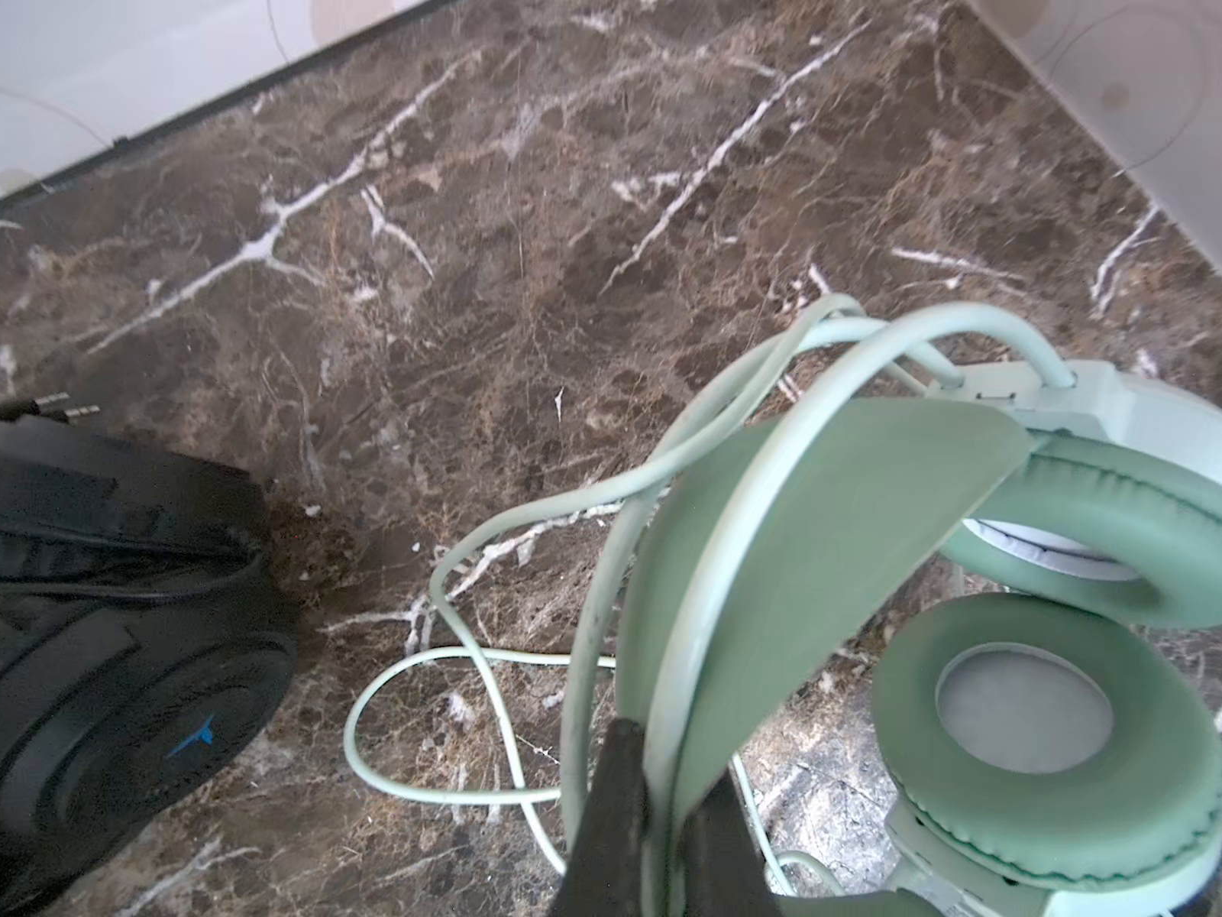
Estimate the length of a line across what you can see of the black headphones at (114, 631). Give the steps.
Actual size ≈ 15.1 cm
Opposite edges: (114, 439), (114, 852)
Size in pixels = 852 - 439 = 413 px
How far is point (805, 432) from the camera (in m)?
0.08
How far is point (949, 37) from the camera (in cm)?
36.3
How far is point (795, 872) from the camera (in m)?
0.24
